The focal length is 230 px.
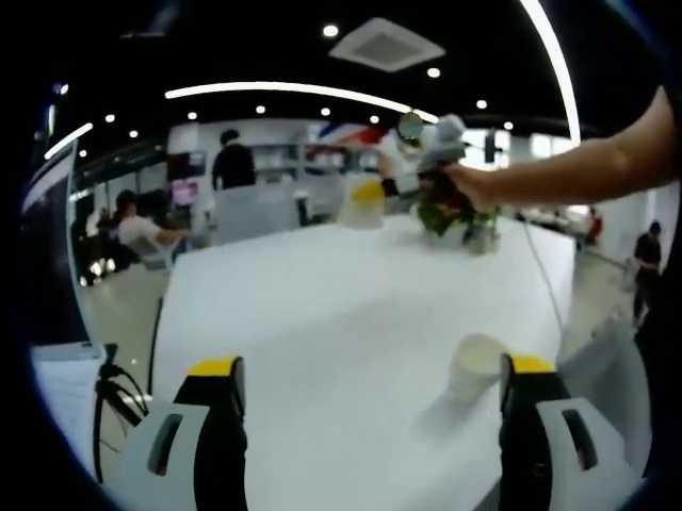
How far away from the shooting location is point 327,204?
3.002 meters

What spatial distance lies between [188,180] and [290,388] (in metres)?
3.020

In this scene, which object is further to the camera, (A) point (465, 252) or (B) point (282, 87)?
(B) point (282, 87)

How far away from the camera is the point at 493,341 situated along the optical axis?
9.59 inches

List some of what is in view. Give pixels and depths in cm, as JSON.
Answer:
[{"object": "white bench", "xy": [320, 310], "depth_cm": 49.9}]

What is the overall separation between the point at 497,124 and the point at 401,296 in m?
5.976

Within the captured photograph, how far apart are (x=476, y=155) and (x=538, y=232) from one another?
4.442 m

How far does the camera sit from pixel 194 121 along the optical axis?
3.098m

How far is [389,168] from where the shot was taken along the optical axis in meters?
1.590

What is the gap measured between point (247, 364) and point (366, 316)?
263mm

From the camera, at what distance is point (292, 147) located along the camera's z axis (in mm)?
4691

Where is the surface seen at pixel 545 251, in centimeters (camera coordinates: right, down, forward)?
(97.9, -5.2, 93.4)

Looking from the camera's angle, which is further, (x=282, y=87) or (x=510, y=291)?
(x=282, y=87)

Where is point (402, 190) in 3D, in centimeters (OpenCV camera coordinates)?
(5.5, -10.1, 30.6)

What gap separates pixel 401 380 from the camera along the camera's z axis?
319 millimetres

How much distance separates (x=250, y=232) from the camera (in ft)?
3.419

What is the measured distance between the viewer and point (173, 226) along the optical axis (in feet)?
7.140

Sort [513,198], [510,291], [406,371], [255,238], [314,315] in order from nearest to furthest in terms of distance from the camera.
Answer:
1. [513,198]
2. [406,371]
3. [314,315]
4. [510,291]
5. [255,238]
